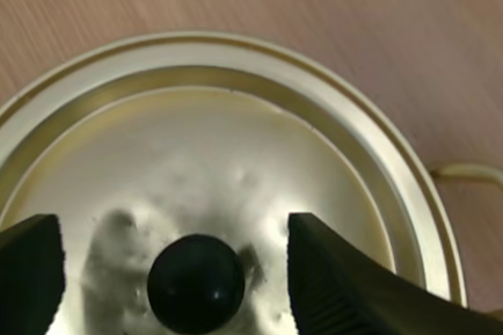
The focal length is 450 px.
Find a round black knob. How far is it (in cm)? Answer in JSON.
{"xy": [195, 278], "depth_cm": 11.5}
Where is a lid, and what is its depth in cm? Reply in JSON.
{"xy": [153, 141], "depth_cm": 15.6}
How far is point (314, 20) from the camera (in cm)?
25.3
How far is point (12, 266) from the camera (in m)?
0.098
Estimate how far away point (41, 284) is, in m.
0.112
